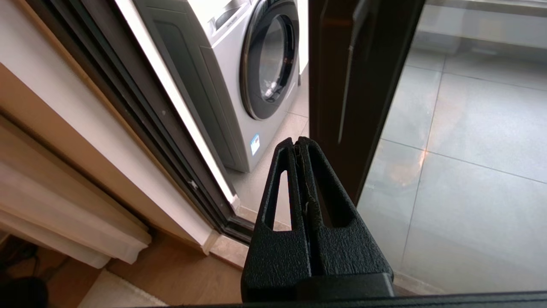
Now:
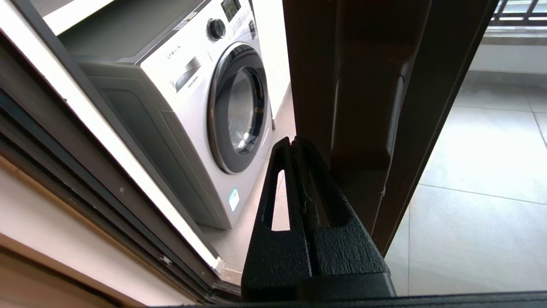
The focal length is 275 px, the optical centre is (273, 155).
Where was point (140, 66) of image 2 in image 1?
[187, 0]
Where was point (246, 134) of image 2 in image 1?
[273, 83]
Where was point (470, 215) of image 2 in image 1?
[478, 188]
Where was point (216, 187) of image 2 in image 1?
[241, 129]
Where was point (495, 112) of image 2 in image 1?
[529, 93]
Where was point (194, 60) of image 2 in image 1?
[234, 0]
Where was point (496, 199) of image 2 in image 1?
[508, 177]
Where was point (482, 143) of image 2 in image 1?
[506, 123]
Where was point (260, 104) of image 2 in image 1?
[290, 55]
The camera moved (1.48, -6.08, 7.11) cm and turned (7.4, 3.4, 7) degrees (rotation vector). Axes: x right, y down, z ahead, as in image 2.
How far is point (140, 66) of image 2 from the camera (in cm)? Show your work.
In image 1: (187, 0)
Lens distortion: small
Corrected for the turn = (187, 0) rotated by (-7.4, -3.4, -7) degrees = (159, 53)
Parallax in x = 159 - 140 = 19 px
Pixels from centre = 159 - 273 = -114 px
Depth = (focal length · move right - pixels from centre · move ahead) / parallax = (275 · 1.48 - (-114) · 7.11) / 19 = (407 - (-810.54)) / 19 = 1217.54 / 19 = 64.1 cm
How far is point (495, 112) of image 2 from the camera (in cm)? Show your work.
In image 1: (529, 93)
Lens distortion: too large to triangulate
Estimated depth ≈ 149.4 cm
